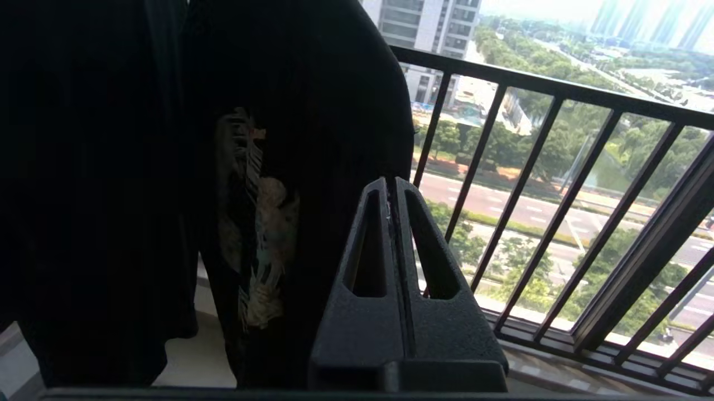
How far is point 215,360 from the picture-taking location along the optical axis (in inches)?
48.75

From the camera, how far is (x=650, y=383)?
3.535ft

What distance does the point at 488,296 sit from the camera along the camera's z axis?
1163 mm

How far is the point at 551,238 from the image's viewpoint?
1029mm
